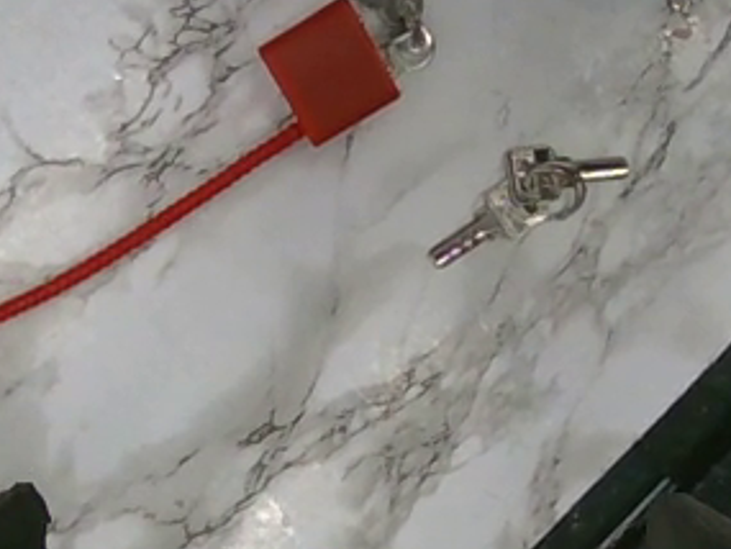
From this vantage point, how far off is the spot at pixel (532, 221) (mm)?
Roughly 335 mm.
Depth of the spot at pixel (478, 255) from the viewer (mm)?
Roughly 335 mm.
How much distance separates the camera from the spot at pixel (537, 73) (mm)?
Roughly 330 mm.
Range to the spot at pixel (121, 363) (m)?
Roughly 0.325 m.
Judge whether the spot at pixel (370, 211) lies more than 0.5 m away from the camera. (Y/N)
N.
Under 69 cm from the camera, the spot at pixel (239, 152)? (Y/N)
Y.
